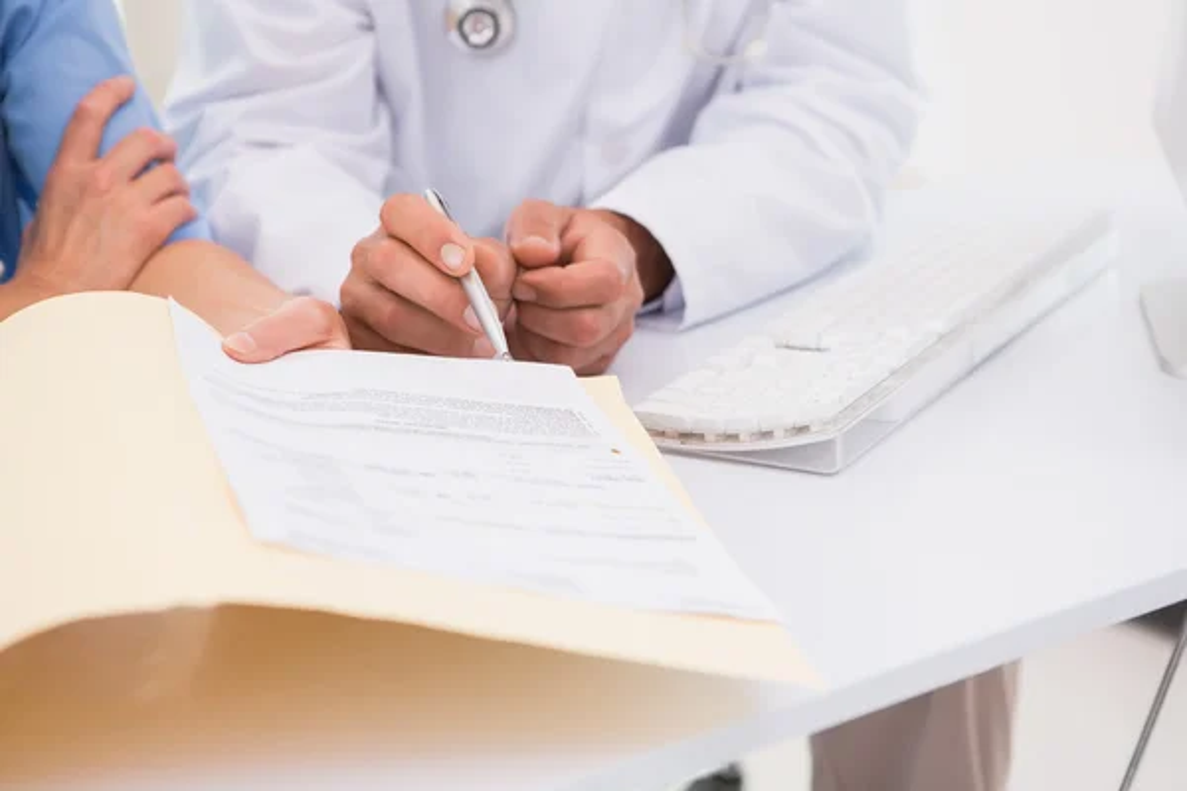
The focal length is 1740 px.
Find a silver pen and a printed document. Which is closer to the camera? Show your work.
Silver pen: pixel (477, 291), depth ≈ 93.3 cm
Printed document: pixel (456, 475), depth ≈ 73.8 cm
Compare the depths: 73.8 < 93.3
Closer: printed document
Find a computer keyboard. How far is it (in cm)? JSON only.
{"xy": [881, 337], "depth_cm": 97.4}
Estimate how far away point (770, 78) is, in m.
1.317
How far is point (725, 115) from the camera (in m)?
1.291
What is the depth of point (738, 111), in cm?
128.0
